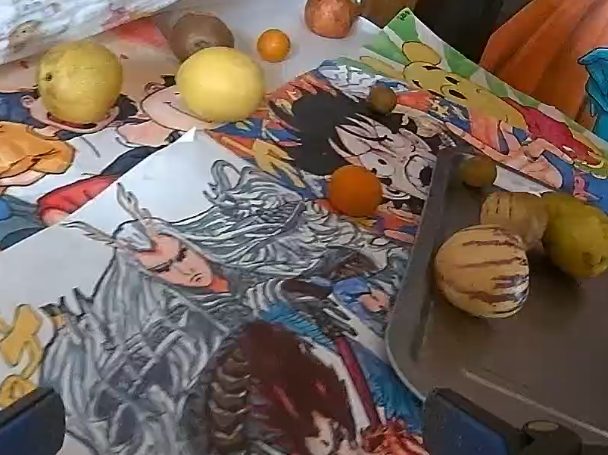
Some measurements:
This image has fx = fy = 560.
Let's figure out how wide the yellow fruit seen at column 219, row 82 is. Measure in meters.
Best guess: 0.06 m.
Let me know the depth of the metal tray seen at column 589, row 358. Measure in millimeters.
It's about 285 mm away.
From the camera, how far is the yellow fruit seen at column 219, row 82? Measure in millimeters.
Somewhere near 364 mm.
